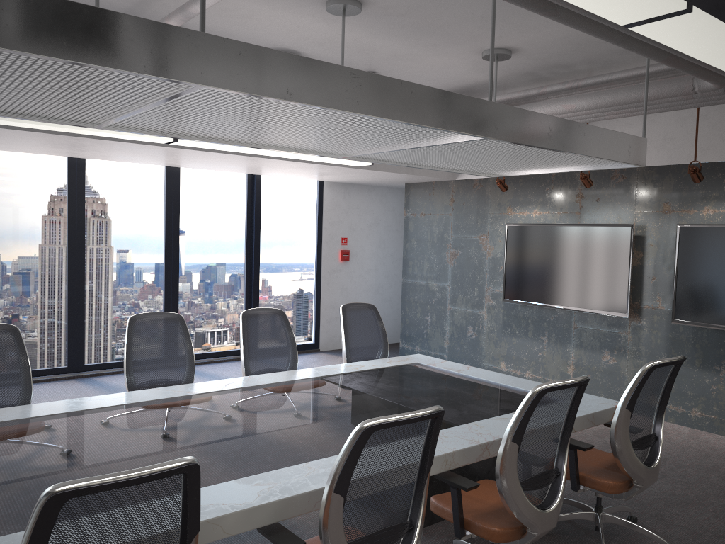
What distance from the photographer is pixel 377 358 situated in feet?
18.0

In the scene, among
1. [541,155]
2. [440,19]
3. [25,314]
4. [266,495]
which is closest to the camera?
[266,495]

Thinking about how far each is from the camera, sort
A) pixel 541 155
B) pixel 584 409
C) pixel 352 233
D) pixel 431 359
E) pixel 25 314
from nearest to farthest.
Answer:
1. pixel 584 409
2. pixel 541 155
3. pixel 431 359
4. pixel 25 314
5. pixel 352 233

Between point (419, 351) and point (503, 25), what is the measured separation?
17.2 feet

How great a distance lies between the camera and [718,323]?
5723mm

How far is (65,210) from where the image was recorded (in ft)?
23.7

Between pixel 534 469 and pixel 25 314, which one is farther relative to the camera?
pixel 25 314

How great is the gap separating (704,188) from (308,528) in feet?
15.6

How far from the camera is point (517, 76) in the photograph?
6.11m

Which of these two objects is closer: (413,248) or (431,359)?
(431,359)

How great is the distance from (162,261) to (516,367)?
4.62m

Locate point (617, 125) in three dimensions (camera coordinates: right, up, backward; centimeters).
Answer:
(268, 154, -660)

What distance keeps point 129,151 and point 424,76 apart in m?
3.07

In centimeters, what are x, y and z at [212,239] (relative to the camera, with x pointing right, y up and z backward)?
(-201, 44, -838)

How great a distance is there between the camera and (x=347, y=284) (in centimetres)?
972

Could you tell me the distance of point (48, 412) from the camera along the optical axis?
11.2 ft

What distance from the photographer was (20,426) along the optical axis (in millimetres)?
3163

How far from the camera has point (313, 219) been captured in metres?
9.29

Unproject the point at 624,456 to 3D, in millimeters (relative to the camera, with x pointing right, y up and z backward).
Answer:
(1397, -982, -3343)

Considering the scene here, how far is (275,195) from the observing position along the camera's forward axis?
29.1 feet

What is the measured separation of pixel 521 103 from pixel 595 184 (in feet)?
4.39

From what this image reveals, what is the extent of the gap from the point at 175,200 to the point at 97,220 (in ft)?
3.27

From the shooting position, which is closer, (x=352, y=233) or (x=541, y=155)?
(x=541, y=155)
